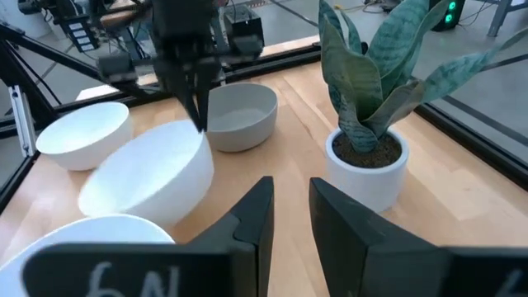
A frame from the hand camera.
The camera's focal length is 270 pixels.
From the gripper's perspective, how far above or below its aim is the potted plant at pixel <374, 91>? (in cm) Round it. 2 cm up
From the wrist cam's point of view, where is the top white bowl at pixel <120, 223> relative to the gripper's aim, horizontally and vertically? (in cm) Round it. 13 cm left, 8 cm down
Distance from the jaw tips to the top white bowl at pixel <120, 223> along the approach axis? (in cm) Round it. Approx. 9 cm
